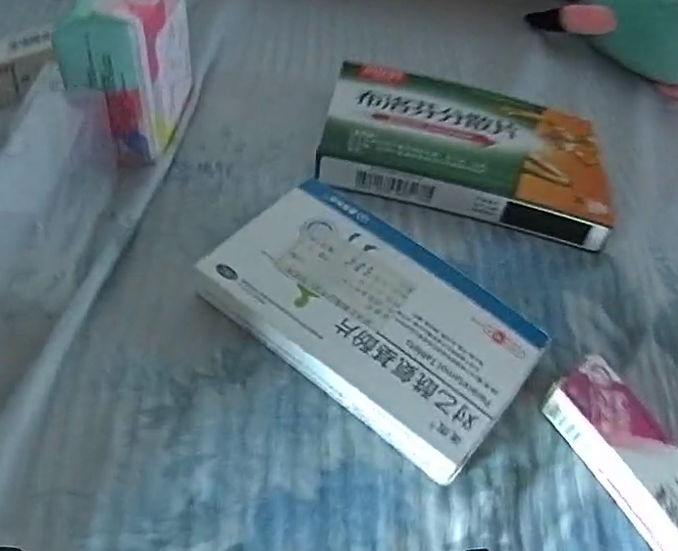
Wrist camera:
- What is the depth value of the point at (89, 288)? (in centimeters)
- 22.4 cm.
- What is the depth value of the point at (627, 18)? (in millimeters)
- 363 mm.
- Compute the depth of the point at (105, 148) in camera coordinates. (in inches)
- 9.9 in.
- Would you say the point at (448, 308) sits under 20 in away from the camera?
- Yes.
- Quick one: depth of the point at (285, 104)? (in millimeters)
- 323 mm.
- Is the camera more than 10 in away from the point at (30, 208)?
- No.
